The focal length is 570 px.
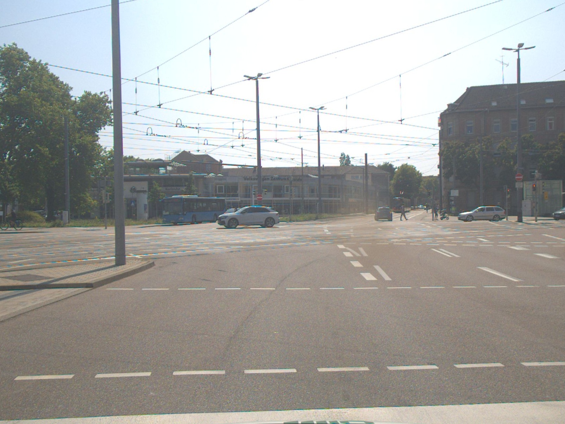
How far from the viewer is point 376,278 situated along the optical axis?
1291 centimetres

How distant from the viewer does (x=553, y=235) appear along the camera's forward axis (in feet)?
95.4

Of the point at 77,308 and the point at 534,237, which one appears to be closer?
the point at 77,308

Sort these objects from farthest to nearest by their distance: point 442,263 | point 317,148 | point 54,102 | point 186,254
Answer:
point 317,148
point 54,102
point 186,254
point 442,263

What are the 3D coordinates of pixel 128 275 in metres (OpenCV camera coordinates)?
(-3.45, 1.36, 12.93)

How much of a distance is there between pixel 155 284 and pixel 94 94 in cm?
7448

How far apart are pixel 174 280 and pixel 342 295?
13.3ft

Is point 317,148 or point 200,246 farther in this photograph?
point 317,148

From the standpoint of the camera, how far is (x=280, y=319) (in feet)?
26.3

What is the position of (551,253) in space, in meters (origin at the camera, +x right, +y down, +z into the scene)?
(9.32, 1.37, 19.53)

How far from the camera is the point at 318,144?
7731cm

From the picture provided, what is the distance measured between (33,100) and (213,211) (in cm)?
2294

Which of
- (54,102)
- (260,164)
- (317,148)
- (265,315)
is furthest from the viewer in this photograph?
(317,148)

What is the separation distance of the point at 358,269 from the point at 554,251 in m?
9.39

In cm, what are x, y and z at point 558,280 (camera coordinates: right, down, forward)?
(623, 147, 1270)

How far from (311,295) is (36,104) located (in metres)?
61.6

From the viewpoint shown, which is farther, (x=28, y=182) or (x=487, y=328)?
(x=28, y=182)

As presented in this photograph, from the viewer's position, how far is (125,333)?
7.04m

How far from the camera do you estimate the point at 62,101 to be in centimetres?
7721

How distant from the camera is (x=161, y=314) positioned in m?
8.47

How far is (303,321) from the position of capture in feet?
25.8

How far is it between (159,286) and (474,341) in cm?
684

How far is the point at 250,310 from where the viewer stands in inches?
349
